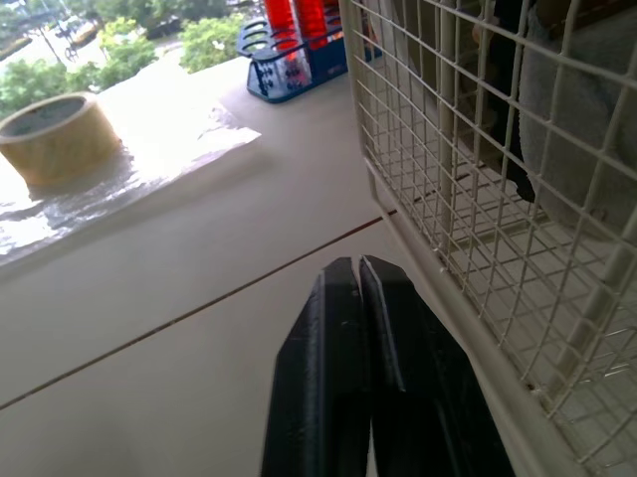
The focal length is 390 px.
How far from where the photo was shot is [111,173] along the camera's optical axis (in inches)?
15.02

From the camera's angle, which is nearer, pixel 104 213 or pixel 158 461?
pixel 158 461

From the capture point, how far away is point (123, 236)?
0.31 metres

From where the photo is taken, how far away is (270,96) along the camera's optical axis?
16.55 inches

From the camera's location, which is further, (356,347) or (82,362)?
(82,362)

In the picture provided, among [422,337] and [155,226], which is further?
[155,226]

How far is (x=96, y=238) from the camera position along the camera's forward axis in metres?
0.32

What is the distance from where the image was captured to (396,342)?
6.5cm

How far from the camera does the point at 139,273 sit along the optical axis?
27.2cm

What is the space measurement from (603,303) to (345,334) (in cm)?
5.9

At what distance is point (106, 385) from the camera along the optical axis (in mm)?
209

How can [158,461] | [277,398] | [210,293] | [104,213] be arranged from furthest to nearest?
1. [104,213]
2. [210,293]
3. [158,461]
4. [277,398]

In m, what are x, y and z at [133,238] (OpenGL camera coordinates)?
(-0.145, 0.001, -0.304)

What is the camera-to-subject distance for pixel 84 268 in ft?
0.95

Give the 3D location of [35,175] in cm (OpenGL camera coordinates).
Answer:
(-28.6, 6.5, -39.0)

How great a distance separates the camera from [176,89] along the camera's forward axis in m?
0.50

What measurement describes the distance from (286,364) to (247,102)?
42.1cm

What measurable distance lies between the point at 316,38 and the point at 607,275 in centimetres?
38.4

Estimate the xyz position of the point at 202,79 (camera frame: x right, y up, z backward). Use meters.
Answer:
(-0.157, 0.212, -0.519)

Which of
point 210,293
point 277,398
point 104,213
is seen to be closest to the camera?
point 277,398

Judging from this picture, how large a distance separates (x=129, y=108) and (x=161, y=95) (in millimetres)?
42

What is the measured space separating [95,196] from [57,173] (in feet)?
0.21

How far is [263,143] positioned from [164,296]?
178 mm
